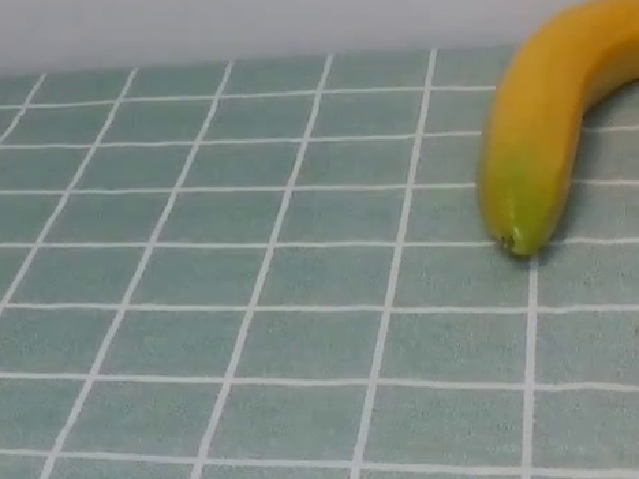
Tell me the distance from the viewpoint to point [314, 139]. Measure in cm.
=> 50.7 centimetres
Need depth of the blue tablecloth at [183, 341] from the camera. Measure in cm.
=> 40.4 centimetres
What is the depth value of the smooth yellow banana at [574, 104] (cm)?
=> 44.9 centimetres
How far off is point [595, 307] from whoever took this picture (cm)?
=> 39.8 centimetres
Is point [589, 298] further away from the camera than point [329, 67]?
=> nope
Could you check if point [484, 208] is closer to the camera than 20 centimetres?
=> nope
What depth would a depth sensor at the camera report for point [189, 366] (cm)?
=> 39.3 centimetres
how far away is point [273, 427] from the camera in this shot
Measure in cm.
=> 36.6 centimetres
